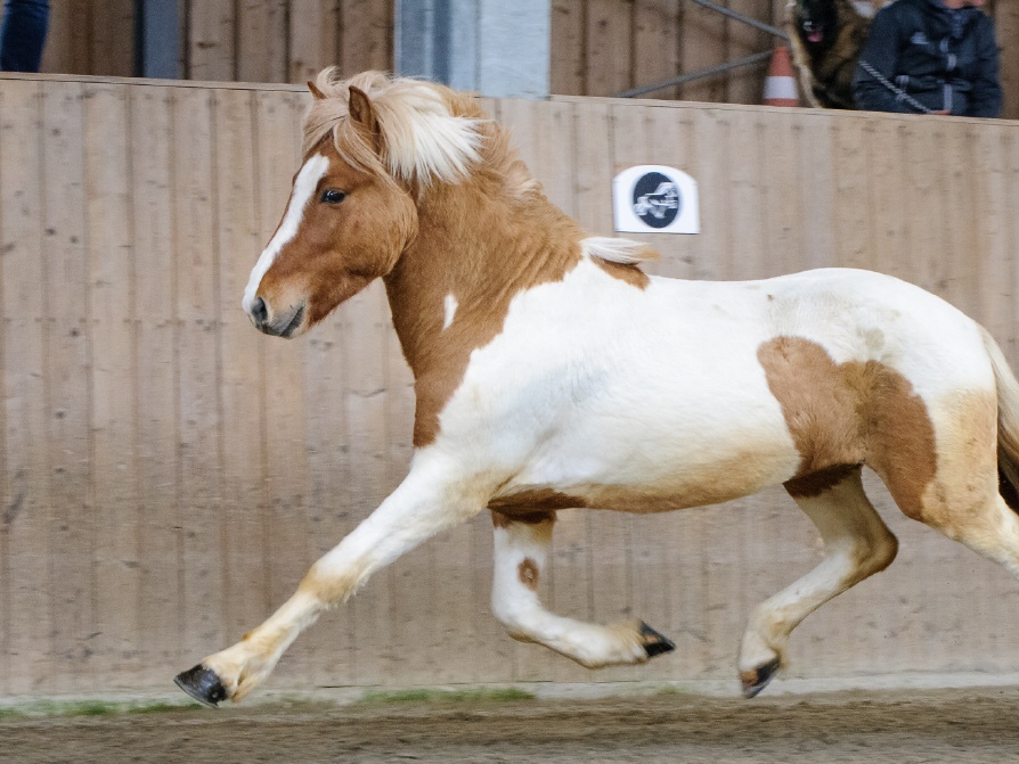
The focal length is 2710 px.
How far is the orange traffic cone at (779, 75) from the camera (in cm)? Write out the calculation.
Edges: (781, 44), (781, 106)
Real size: about 33.1 cm
Apparent size = 106 - 44 = 62 px
Distance = focal length * real size / apparent size = 2710 * 33.1 / 62 = 1446.8 cm
